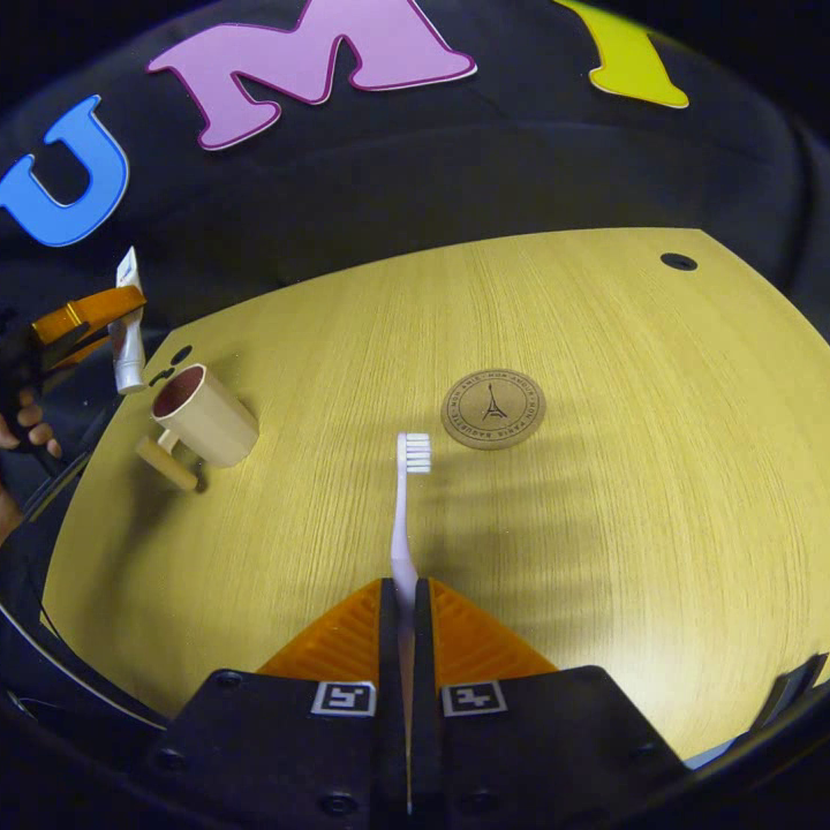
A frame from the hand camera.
[request] Estimate the distance between the camera and the beige cup at (201, 413).
Options: 0.52 m | 0.33 m | 0.20 m
[reply] 0.33 m
[request] Any idea how wide the round brown coaster at (493, 407) is?
Options: 0.09 m | 0.03 m | 0.02 m | 0.05 m
[reply] 0.09 m
[request] Kindly provide the distance between the round brown coaster at (493, 407) and the beige cup at (201, 413).
Options: 0.39 m | 0.28 m
[reply] 0.28 m
